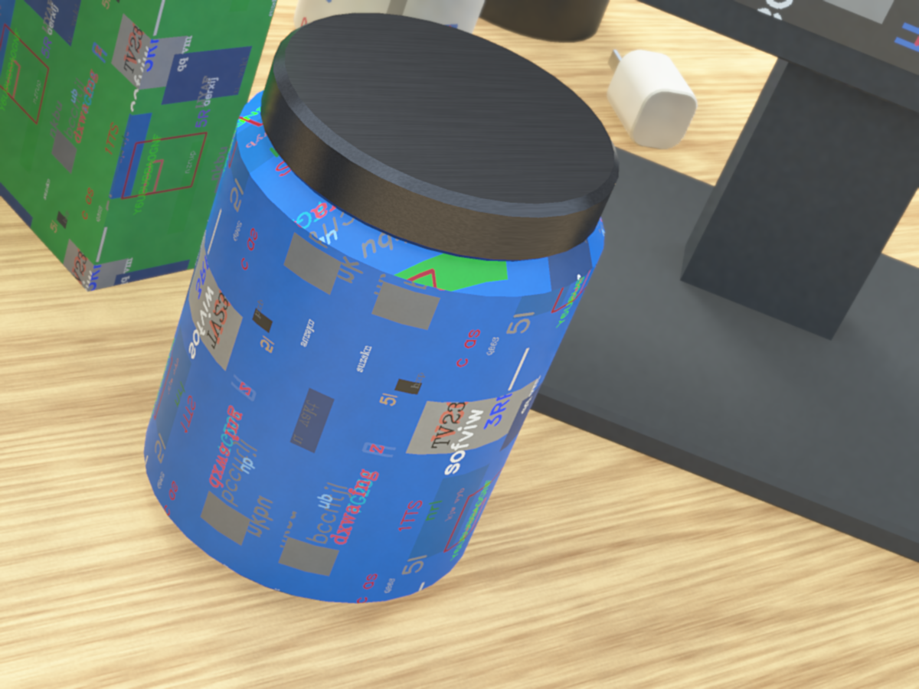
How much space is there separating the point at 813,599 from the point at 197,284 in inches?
7.86

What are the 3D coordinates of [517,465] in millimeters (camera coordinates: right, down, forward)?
(16, 34, 480)

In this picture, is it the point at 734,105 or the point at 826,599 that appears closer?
the point at 826,599

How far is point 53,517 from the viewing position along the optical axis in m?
0.404

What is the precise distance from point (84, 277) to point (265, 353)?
12.4 centimetres

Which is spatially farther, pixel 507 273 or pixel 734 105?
pixel 734 105

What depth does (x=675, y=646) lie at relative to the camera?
44.1 cm

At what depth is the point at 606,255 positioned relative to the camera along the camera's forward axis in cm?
56.9

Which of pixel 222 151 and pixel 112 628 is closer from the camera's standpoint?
pixel 112 628

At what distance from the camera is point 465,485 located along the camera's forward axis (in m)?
0.397

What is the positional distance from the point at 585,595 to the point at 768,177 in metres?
0.170

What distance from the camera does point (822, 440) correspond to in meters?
0.522

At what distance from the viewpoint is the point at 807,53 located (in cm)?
51.2

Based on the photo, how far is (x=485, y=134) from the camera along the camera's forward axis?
1.206ft

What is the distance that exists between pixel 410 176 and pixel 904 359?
11.39 inches

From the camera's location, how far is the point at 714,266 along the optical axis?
0.566m

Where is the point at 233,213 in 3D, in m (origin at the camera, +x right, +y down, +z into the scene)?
(-0.049, -0.028, 0.370)
